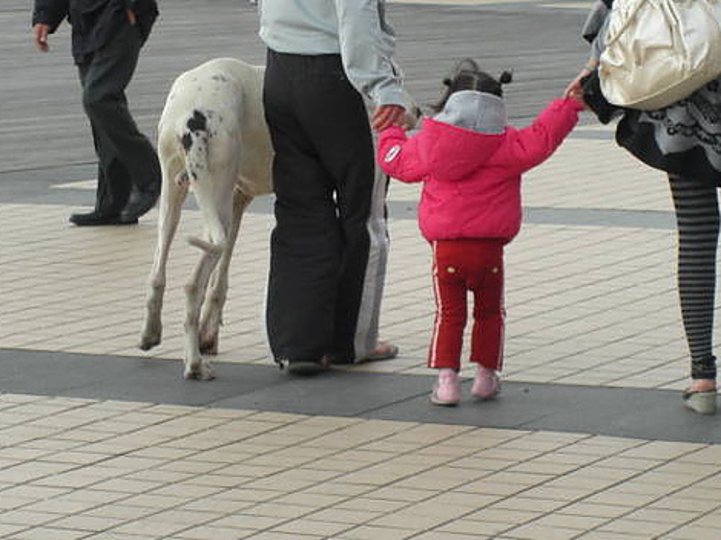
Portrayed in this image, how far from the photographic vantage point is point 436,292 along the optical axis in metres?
13.7

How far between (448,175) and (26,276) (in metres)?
5.42

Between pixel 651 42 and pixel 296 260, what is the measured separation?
2.53m

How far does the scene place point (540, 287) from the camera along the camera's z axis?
1755 centimetres

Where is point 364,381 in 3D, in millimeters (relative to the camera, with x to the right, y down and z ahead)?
(14, 415, 14257)

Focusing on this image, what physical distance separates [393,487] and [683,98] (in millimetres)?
1930

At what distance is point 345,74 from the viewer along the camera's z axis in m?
13.9

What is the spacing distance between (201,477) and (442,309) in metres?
2.03

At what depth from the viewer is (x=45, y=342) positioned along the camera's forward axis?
15463 millimetres

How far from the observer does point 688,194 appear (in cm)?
1294

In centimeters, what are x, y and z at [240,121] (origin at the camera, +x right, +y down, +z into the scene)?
(-46, -56, 1456)

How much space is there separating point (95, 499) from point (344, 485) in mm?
765

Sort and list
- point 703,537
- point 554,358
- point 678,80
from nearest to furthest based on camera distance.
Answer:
point 703,537, point 678,80, point 554,358

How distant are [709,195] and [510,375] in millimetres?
1652

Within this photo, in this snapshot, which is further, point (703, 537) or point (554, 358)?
point (554, 358)

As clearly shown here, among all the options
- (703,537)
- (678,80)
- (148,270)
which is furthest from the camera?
(148,270)

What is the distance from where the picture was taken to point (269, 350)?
598 inches

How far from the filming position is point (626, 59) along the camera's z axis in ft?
41.0

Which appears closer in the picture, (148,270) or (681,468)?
(681,468)

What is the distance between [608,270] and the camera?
718 inches

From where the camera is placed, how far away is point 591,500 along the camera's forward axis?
36.7ft

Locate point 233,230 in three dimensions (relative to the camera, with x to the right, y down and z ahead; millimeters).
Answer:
(-512, -158, 15442)
